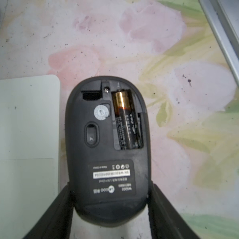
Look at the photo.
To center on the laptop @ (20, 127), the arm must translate left.
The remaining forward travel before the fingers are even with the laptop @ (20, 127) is 0.061 m.
